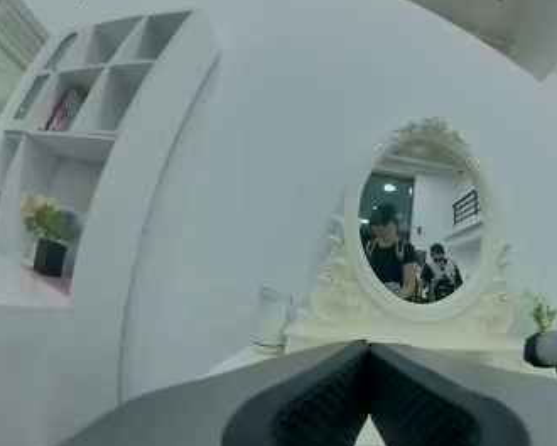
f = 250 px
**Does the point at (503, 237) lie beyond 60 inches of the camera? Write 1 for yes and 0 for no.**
0

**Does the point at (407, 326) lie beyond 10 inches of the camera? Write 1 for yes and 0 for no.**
1

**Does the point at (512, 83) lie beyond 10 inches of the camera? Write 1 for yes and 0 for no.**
1

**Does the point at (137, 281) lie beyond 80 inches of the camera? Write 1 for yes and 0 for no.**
0

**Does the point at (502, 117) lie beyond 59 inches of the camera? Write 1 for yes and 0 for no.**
0

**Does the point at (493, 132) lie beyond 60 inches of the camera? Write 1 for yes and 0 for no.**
0

